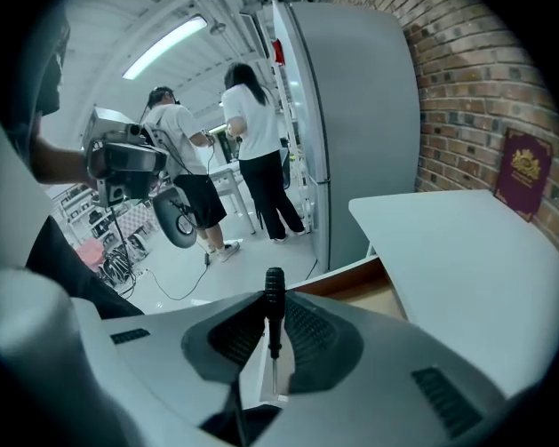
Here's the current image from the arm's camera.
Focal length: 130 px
1. So how far away from us is the tall grey fridge @ (366, 111) in this picture? Round it. Spell it out.
fifteen inches
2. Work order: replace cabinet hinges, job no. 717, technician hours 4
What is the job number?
717
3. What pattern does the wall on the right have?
It has a pattern of rows of bricks with pale joints.
4. depth of the spot at (316, 188)
Round it. Spell it out.
twenty-four inches
5. How far is the drawer @ (377, 293) from me, looking through this camera? Round it. Spell it out.
twelve inches
6. From where this photo was taken, how far away is the spot at (230, 107)? Round it. Spell it out.
twenty-five inches
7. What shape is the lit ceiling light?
It is a long, narrow rectangle.
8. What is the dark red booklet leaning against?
It is leaning against the wall on the right.
